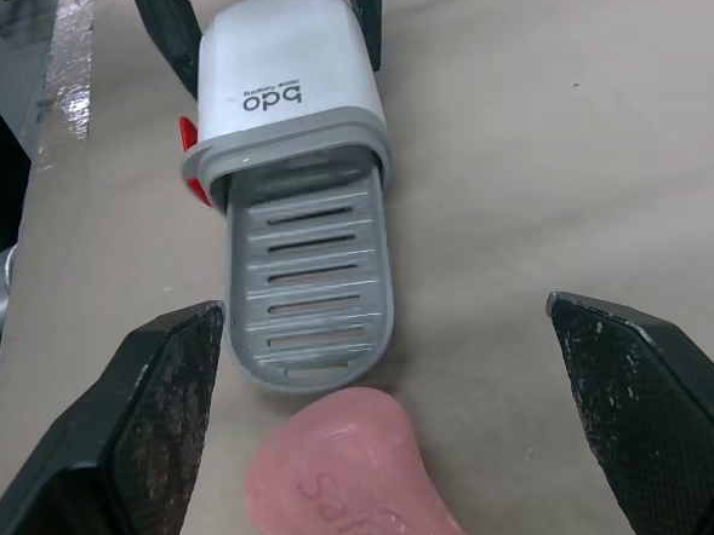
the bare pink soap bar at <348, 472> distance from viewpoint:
0.108 metres
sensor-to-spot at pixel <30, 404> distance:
0.153 metres
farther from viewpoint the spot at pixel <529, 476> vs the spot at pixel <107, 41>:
The spot at pixel <107, 41>
